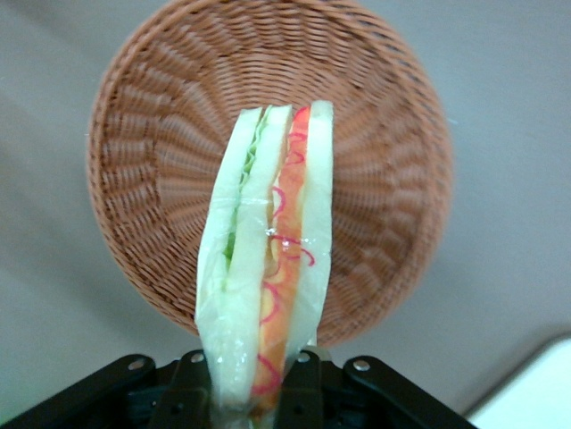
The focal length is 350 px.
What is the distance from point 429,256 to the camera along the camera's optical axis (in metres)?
0.25

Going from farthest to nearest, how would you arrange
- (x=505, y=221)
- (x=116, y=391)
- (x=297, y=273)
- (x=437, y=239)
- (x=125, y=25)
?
(x=125, y=25) > (x=505, y=221) > (x=437, y=239) > (x=297, y=273) > (x=116, y=391)

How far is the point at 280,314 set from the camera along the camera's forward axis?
11.7 centimetres

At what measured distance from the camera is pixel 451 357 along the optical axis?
0.33 meters

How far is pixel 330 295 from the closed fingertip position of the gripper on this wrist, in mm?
156

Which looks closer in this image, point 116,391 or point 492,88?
point 116,391

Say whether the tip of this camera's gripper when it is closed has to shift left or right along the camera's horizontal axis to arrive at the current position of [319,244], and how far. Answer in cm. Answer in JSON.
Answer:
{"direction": "right", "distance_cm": 2.4}

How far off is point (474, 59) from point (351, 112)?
0.10 meters

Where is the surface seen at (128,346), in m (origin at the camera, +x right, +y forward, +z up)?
(-0.185, 0.401, -0.148)

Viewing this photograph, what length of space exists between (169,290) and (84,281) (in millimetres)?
141

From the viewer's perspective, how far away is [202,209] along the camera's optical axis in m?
0.33

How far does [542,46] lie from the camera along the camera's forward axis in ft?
0.85

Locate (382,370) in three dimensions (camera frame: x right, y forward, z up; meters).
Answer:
(0.029, 0.107, -0.047)

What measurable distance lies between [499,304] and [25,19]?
51.6cm

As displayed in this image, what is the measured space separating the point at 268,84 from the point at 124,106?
12.2cm

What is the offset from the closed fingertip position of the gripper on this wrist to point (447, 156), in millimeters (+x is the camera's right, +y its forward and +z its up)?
(121, 72, 95)

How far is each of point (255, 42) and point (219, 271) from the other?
228 millimetres

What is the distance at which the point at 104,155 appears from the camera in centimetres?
29.5

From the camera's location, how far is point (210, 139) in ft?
1.03

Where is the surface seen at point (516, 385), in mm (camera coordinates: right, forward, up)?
(213, 320, -155)

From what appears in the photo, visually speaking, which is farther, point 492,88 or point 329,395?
point 492,88

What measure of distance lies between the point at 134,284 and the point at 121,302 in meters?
0.09

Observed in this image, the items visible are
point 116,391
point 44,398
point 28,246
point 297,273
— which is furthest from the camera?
point 44,398

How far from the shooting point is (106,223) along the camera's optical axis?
0.995 ft

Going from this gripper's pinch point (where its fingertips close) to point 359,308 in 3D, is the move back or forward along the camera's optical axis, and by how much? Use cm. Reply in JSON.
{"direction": "forward", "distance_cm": 11.8}

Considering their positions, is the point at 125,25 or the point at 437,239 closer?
the point at 437,239

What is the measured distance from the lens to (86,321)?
0.40 m
